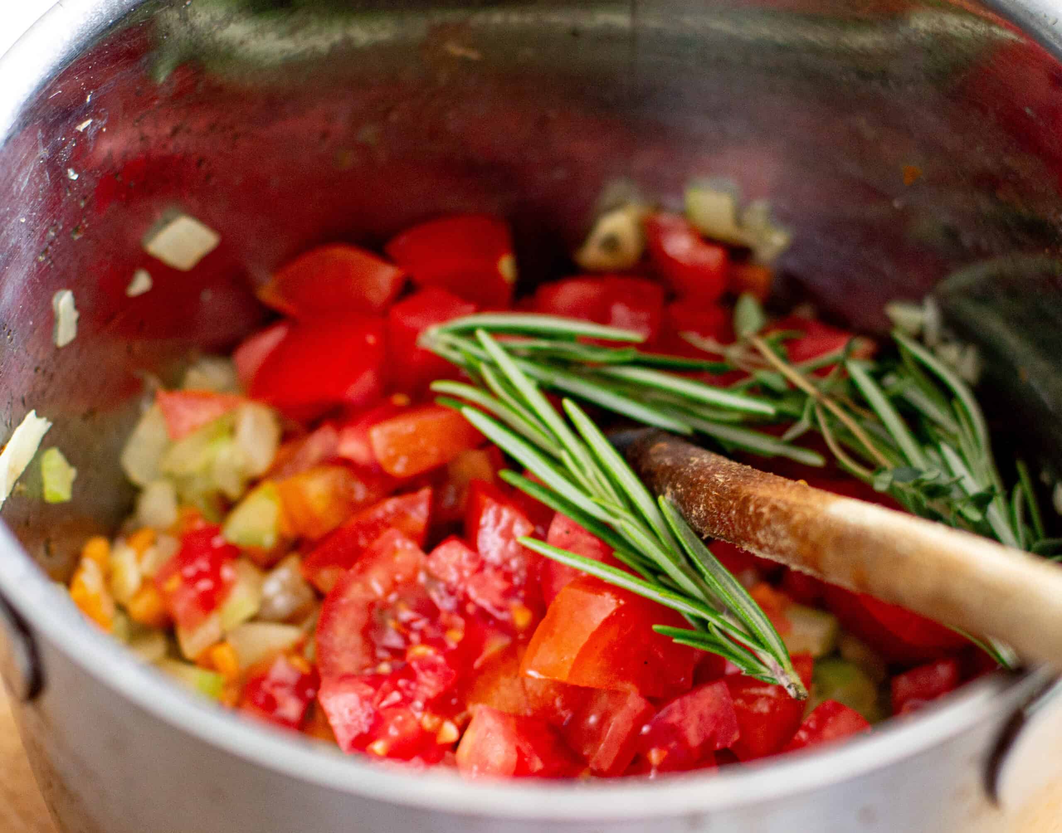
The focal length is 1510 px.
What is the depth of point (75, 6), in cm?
26.2
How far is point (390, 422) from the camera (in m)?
0.313
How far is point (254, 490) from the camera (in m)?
0.325
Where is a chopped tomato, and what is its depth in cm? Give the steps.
Pixel: (610, 642)
Opposite edges: (539, 625), (695, 661)
Span in pixels = √((695 - 539)² + (661 - 625)²) = 160 px
Physical span ≈ 2.8 cm
Distance = focal length × physical span / span in pixels = 1510 × 2.8 / 160 = 26.4 cm
